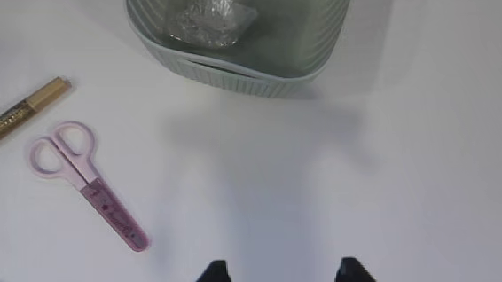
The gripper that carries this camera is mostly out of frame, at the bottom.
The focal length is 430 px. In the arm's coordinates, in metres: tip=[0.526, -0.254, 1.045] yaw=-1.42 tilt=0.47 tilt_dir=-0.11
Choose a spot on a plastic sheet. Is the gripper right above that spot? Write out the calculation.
Plastic sheet: at (214, 14)
Where the gripper would land: (236, 217)
Offset right in the image ≈ -0.019 m
Offset up in the image ≈ 0.168 m
Image right, in the arm's axes = (cos(yaw), sin(yaw)) = (cos(-1.42), sin(-1.42)) = (0.150, -0.989)
Image up, in the arm's axes = (-sin(yaw), cos(yaw)) = (0.989, 0.150)
Move = offset right × image right + offset up × image up = -0.019 × (0.150, -0.989) + 0.168 × (0.989, 0.150) = (0.163, 0.044) m
Goal = tip + move = (0.526, -0.254) + (0.163, 0.044) = (0.689, -0.210) m
Distance to move = √(0.163² + 0.044²) = 0.169 m
Lined up (within 0.02 m)? 0.169 ≥ 0.02, so no
